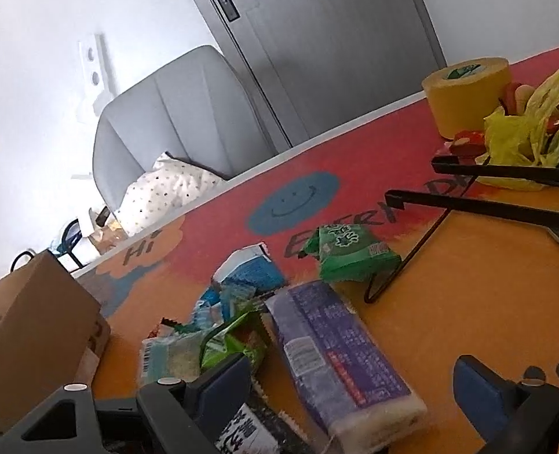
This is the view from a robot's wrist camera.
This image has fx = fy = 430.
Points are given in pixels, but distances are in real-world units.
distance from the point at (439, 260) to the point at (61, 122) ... 2.13m
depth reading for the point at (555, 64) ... 0.38m
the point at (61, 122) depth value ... 1.92m
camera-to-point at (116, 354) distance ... 0.35m
